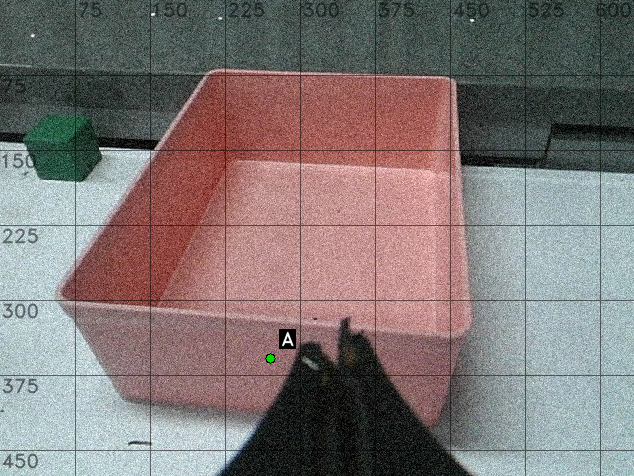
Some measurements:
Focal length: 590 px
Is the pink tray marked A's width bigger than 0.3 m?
no

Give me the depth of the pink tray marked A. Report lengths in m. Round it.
0.35 m

